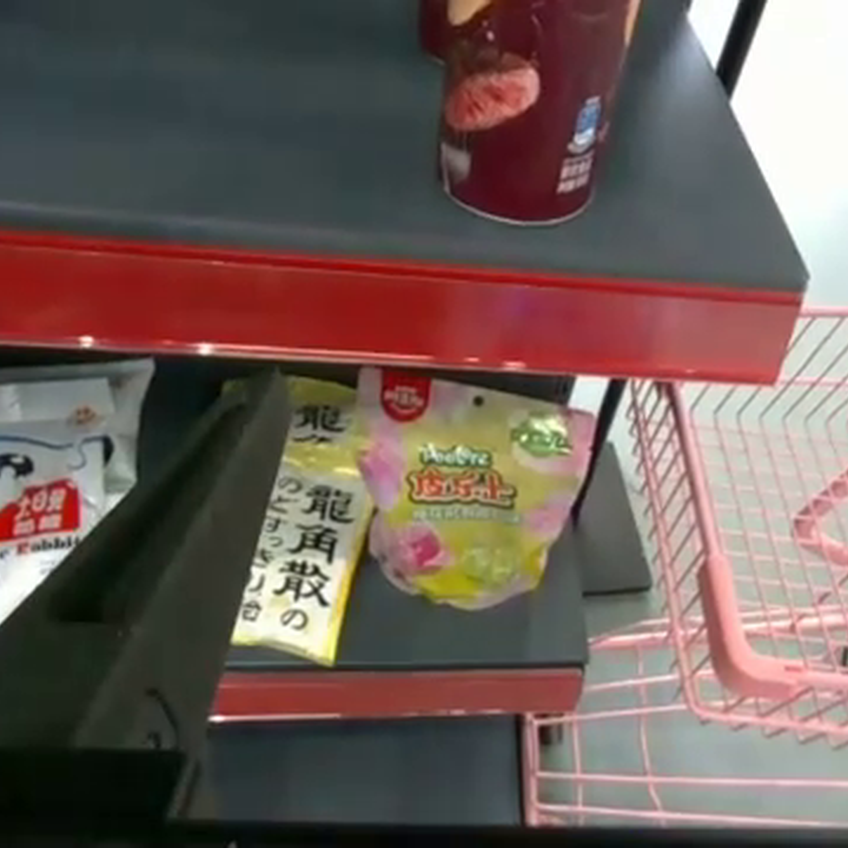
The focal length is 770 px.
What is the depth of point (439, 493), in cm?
57.4
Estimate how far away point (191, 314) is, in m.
0.278
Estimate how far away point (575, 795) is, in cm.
100.7
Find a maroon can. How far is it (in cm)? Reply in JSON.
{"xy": [533, 48], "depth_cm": 25.1}
